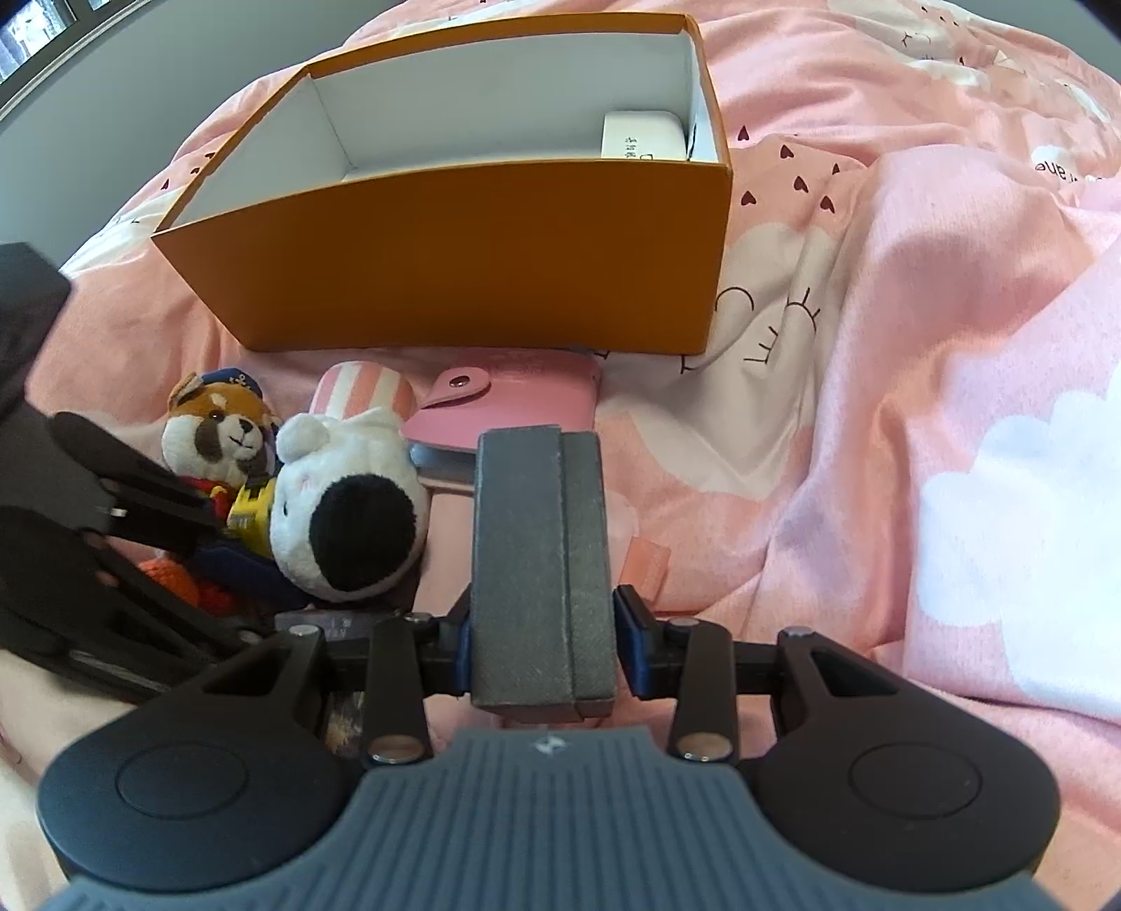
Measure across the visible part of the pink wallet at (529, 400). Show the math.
Real span ~ 8.0 cm
Opposite edges: (422, 400), (595, 400)
Span in pixels = 595 - 422 = 173 px
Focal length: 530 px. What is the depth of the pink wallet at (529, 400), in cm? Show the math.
Depth = focal length * real span / span in pixels = 530 * 8.0 / 173 = 24.5 cm
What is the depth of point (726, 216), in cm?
17.7
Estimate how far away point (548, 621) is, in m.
0.108
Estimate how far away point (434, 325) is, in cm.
26.6
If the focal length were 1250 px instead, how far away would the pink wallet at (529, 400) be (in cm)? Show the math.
Depth = focal length * real span / span in pixels = 1250 * 8.0 / 173 = 57.8 cm
